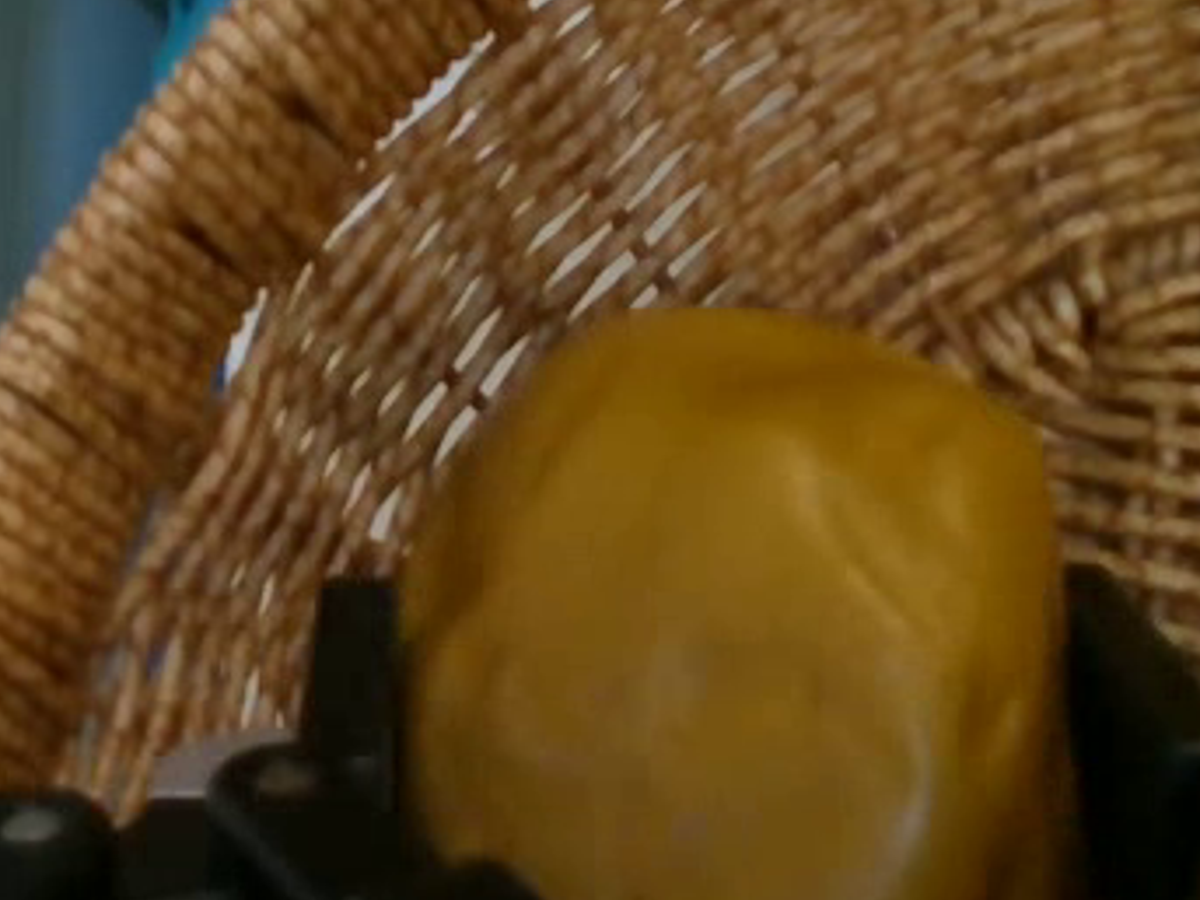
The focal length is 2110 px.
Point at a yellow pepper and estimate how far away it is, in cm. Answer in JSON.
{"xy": [729, 586], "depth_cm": 15.3}
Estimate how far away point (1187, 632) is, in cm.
20.5
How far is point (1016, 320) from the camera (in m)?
0.22
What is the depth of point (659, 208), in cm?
21.6
